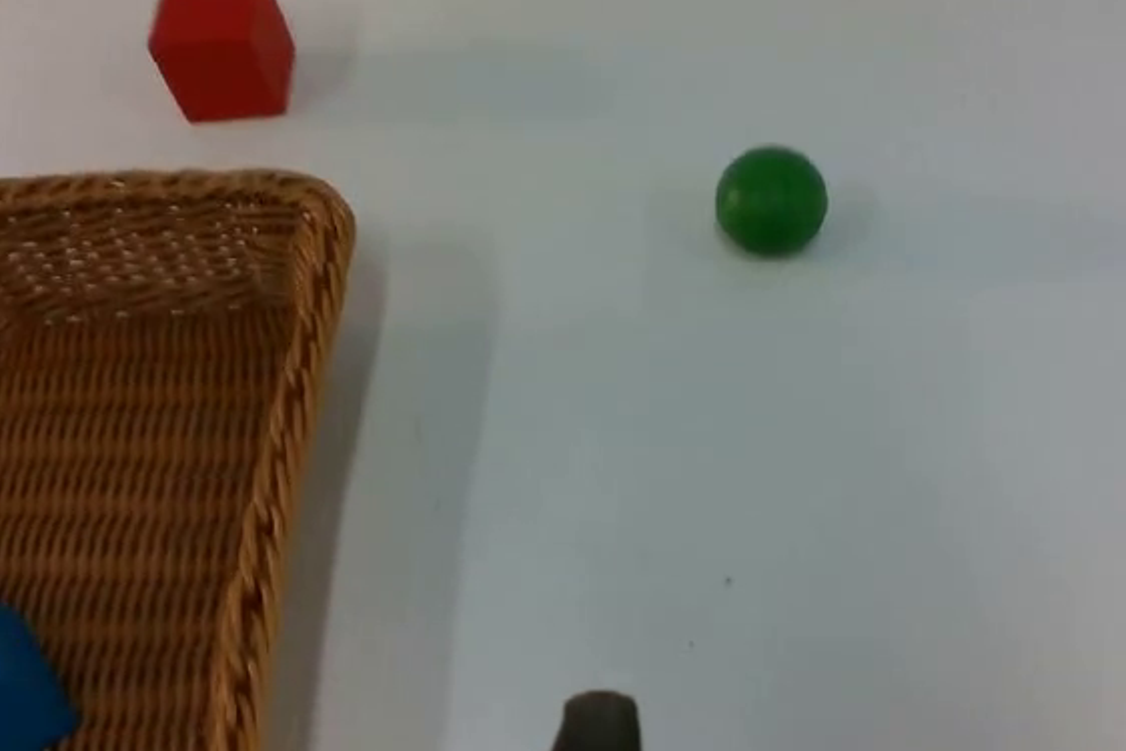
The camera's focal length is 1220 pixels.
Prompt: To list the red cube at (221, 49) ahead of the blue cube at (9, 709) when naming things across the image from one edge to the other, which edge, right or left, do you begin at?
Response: right

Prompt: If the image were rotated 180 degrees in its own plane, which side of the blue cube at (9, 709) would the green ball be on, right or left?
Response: left

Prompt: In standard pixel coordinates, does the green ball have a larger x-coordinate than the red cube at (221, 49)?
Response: yes

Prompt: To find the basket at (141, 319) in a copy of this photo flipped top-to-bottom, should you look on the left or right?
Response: left

